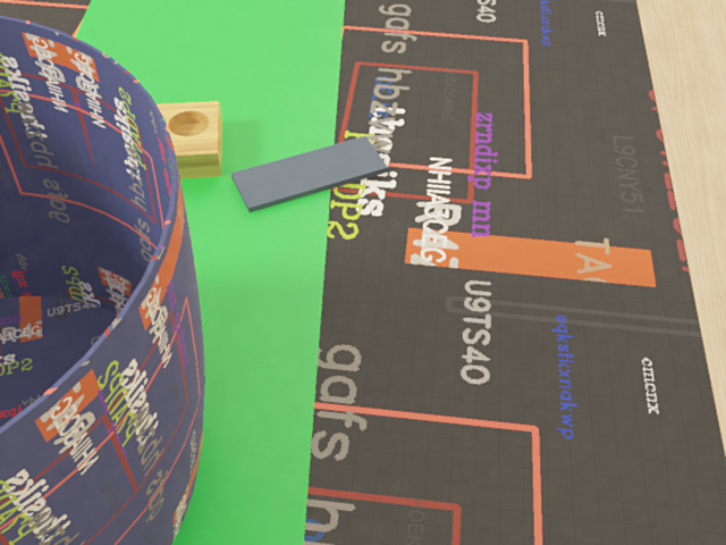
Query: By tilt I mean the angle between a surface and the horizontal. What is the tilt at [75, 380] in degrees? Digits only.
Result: 90
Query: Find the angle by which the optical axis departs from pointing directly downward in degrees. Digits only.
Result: 41
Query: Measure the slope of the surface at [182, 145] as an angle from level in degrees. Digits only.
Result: 0
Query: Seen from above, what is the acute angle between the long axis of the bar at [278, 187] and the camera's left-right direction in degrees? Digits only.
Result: 24
